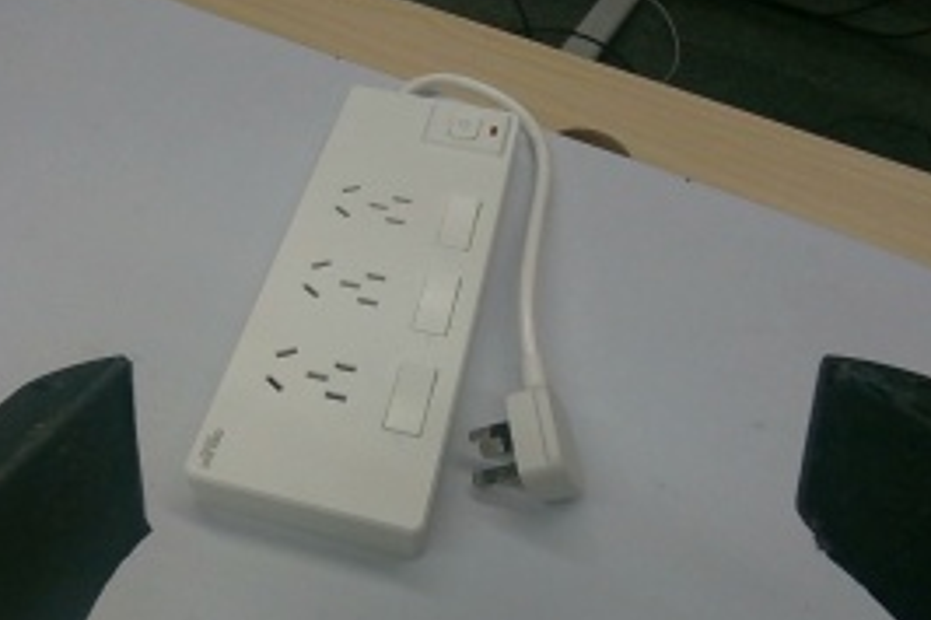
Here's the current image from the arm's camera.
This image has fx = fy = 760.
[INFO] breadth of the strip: 3.3 inches
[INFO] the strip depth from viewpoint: 11.5 inches
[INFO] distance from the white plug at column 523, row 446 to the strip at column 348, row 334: 3.1 inches
